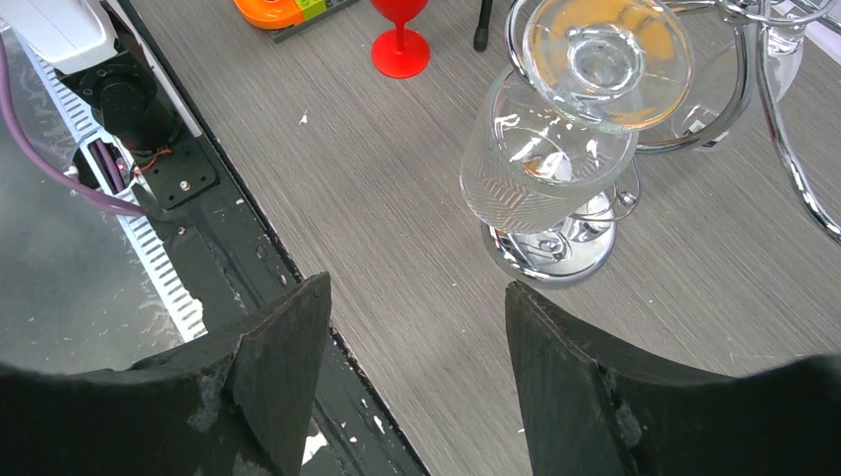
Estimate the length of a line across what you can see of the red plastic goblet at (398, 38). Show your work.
True size ≈ 5.9 cm
Edge pixels: (377, 39), (422, 38)
Apparent size = √((422 − 377)² + (39 − 38)²) = 45 px
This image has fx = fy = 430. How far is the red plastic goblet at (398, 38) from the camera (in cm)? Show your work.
Distance = focal length × true size / apparent size = 430 × 5.9 / 45 = 56.4 cm
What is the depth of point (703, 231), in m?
0.481
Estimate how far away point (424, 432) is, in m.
0.419
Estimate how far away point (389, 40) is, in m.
0.549
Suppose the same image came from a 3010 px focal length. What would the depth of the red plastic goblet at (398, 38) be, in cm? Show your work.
Distance = focal length × true size / apparent size = 3010 × 5.9 / 45 = 394.6 cm
